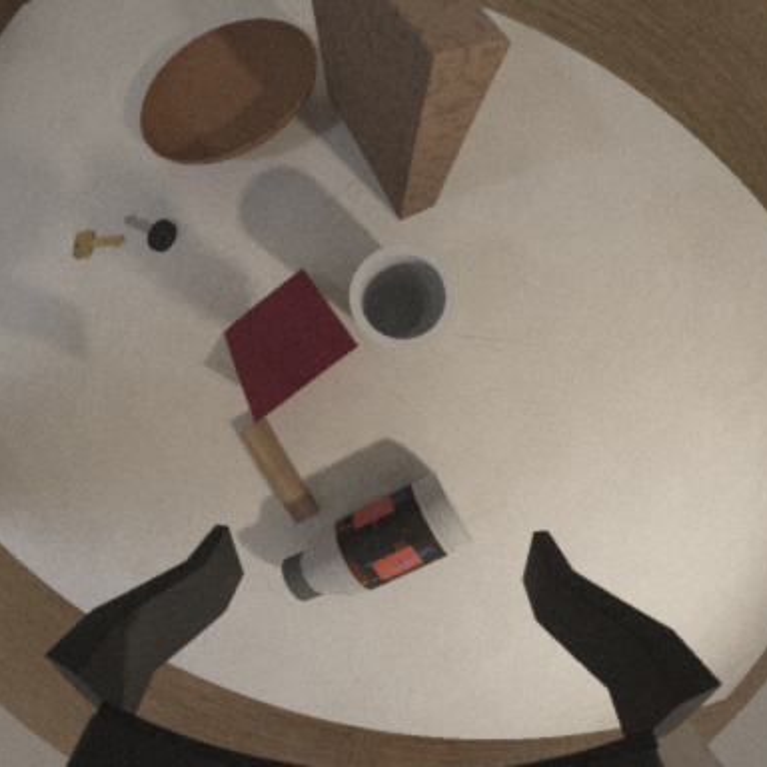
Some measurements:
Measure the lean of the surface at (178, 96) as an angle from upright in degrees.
44

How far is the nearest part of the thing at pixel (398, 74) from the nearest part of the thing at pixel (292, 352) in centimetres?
6

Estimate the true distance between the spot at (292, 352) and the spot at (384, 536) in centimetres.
11

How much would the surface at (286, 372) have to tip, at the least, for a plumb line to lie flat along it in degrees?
54

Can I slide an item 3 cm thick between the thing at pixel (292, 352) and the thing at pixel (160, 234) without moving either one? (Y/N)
Y

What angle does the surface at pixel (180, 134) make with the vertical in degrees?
47

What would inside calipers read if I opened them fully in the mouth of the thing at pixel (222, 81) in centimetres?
11

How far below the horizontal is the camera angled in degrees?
83

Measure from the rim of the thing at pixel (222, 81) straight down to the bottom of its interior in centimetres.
3

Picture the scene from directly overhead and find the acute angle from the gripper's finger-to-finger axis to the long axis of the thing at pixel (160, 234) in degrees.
37

